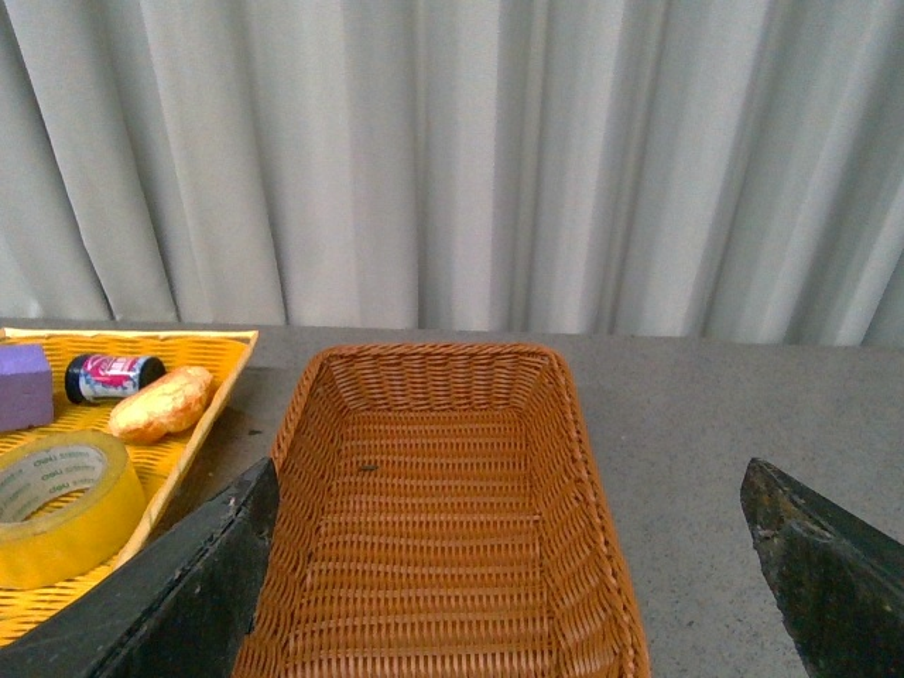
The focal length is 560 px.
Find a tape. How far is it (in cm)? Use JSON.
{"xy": [51, 547], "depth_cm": 36.7}
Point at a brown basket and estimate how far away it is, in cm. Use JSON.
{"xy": [447, 544], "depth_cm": 41.0}
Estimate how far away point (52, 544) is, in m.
0.367
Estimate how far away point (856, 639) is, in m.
0.075
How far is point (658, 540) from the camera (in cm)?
42.8
